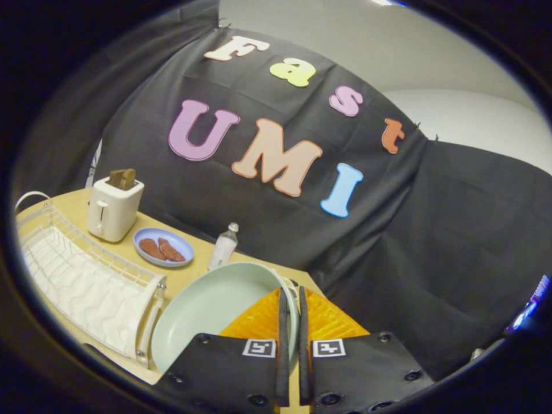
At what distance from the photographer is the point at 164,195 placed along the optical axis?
0.768m

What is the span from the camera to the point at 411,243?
2.869ft

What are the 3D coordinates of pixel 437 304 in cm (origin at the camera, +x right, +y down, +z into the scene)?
(82.4, 58.2, 56.7)

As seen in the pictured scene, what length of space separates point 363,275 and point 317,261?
34.5cm

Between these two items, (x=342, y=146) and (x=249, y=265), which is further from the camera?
(x=342, y=146)

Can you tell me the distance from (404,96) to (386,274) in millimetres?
2343

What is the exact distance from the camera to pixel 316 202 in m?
0.921

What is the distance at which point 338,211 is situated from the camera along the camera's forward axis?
3.109ft

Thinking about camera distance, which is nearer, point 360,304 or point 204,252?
point 204,252

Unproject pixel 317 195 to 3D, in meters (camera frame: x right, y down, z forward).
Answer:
(0.203, -0.068, 0.917)

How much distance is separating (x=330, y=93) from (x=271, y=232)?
0.921m

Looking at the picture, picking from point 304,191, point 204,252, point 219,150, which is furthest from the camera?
point 304,191

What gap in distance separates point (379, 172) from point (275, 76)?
2.856ft

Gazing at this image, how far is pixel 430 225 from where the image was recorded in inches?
32.51

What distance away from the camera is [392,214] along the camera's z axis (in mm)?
1020

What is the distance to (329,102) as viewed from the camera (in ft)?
2.769

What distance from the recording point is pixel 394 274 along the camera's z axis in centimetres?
86.4

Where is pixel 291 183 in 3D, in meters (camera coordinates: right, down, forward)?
(0.072, -0.128, 0.872)

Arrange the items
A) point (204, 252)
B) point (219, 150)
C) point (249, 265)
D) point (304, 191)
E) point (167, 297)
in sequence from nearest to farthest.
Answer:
point (249, 265)
point (167, 297)
point (204, 252)
point (219, 150)
point (304, 191)

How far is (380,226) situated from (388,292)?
46.4 cm

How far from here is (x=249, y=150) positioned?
0.808 m

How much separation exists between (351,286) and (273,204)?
2.526ft
